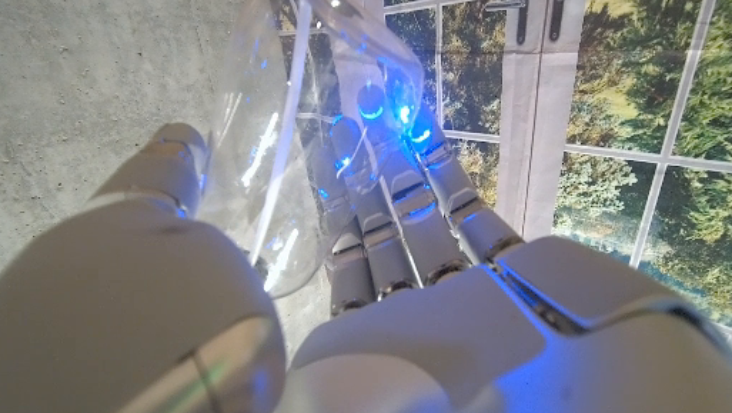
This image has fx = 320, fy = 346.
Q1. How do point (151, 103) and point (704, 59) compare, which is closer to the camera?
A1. The closer one is point (704, 59).

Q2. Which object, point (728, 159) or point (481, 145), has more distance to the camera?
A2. The farther one is point (481, 145).

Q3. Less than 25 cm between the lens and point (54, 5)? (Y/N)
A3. N.

